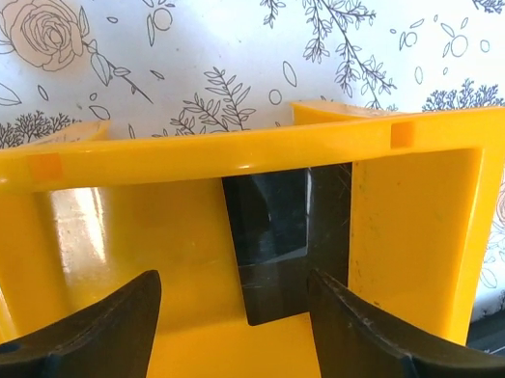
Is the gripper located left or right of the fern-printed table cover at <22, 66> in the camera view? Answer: right
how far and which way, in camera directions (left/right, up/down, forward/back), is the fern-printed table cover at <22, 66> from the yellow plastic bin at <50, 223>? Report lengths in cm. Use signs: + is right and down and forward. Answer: -0.2, -6.0, -1.9
